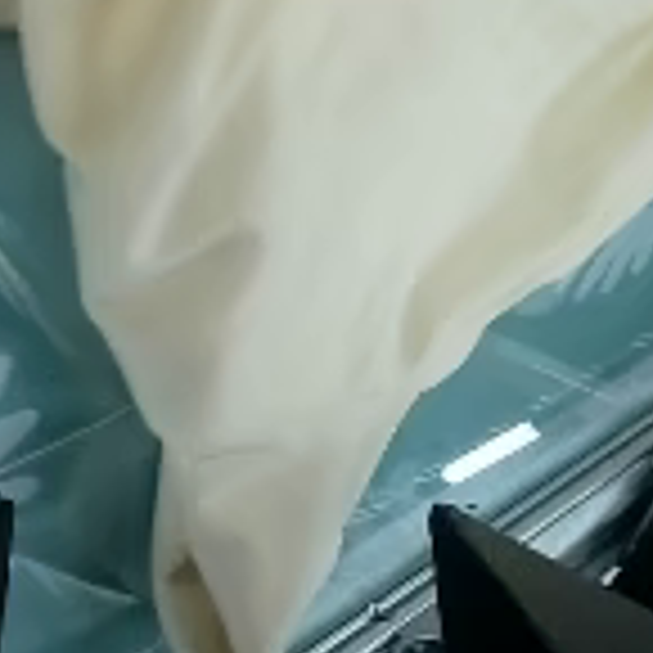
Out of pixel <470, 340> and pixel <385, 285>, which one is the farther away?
Pixel <470, 340>
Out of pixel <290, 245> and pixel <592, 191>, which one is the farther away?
Pixel <592, 191>
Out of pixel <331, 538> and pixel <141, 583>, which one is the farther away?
Pixel <331, 538>
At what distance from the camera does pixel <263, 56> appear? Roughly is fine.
21 centimeters
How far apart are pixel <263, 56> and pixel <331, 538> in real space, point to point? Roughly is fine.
18 centimeters
